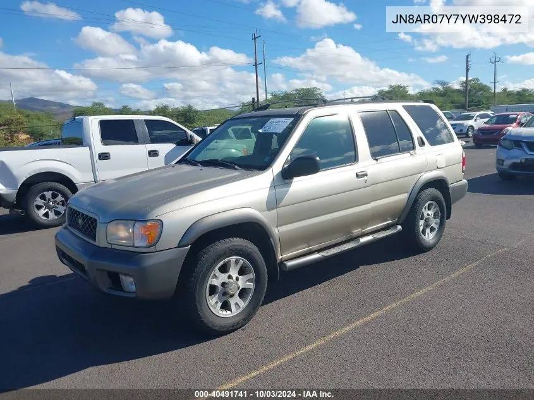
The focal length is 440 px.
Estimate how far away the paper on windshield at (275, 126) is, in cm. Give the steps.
Edge pixels: (258, 131), (293, 118)
Actual span ≈ 36.5 cm
Span in the image = √((293 - 258)² + (131 - 118)²) = 37 px
Distance from the camera = focal length · actual span / span in the image = 440 · 36.5 / 37 = 434.1 cm
